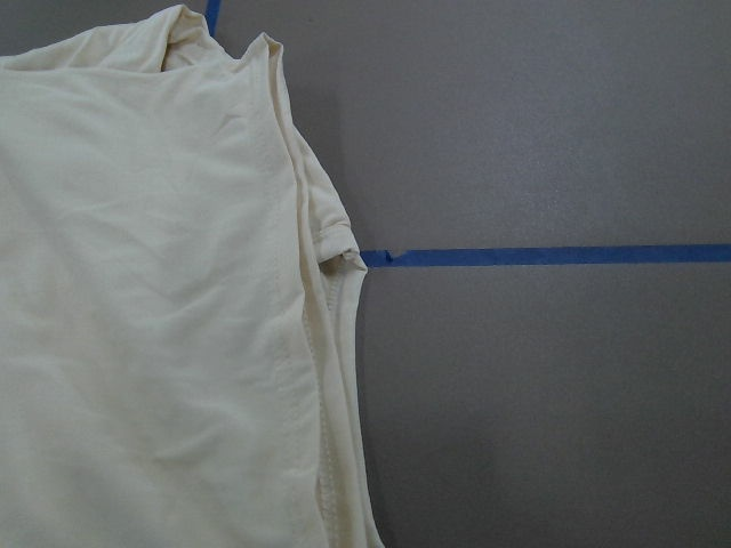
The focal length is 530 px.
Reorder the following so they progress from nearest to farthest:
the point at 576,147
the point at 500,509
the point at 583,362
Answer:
1. the point at 500,509
2. the point at 583,362
3. the point at 576,147

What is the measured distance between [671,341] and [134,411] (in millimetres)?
263

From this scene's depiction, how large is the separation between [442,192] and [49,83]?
0.285 meters

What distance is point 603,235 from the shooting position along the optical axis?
0.926ft

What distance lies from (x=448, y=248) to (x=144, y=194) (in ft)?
0.601

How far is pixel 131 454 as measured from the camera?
247 mm

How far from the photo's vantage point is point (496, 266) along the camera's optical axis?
0.281m

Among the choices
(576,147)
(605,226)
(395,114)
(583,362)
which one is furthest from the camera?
(395,114)

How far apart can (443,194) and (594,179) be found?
0.084 metres

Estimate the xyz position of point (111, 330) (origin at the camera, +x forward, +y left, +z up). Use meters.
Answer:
(0.277, 0.134, -0.031)

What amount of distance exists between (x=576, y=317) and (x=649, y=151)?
0.113 m

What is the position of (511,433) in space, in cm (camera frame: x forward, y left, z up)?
(24.6, -6.7, -7.5)

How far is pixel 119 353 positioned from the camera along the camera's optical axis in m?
0.271

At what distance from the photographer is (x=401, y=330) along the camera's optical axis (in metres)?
0.271

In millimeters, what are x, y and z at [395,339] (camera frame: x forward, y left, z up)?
(270, -15, -34)

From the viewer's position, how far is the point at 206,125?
0.337 meters

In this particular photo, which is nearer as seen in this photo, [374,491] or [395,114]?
[374,491]

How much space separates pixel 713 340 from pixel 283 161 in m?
0.243

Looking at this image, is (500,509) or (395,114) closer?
(500,509)

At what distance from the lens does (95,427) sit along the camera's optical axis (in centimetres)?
25.3

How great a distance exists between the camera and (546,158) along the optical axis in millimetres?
306

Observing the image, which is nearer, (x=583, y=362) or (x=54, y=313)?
(x=583, y=362)

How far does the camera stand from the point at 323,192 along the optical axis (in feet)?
0.982
